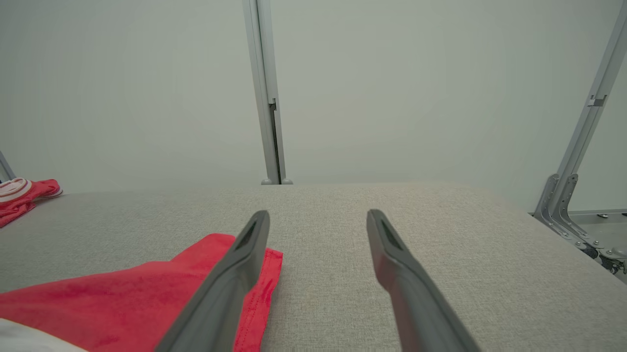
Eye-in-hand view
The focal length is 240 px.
* **deeper object, the point at (461, 294) vs the point at (323, 209):** point at (323, 209)
* **viewer distance to the point at (579, 126) (centimetres):** 73.1
* **camera-nearest of the point at (236, 275) and the point at (170, 126):** point at (236, 275)
* **the point at (114, 72) camera depth (centimetres):** 70.8
